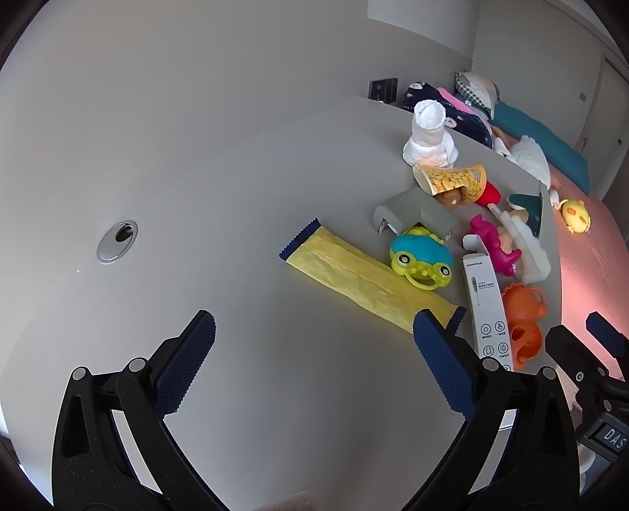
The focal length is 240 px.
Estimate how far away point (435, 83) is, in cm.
91.3
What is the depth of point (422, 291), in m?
0.16
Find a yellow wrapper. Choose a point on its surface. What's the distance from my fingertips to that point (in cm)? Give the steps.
Where the fingertips would meet: at (315, 314), depth ≈ 13.1 cm
Yellow wrapper: at (366, 281), depth ≈ 17.3 cm
Forward = object depth − fingertip depth = 17.3 − 13.1 = 4.2 cm
Right of the fingertips ≈ 3.7 cm
Down from the fingertips ≈ -1.3 cm
Total distance = √(forward² + right² + down²) = √(4.2² + 3.7² + (-1.3)²) = 5.7 cm
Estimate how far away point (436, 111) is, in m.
0.20
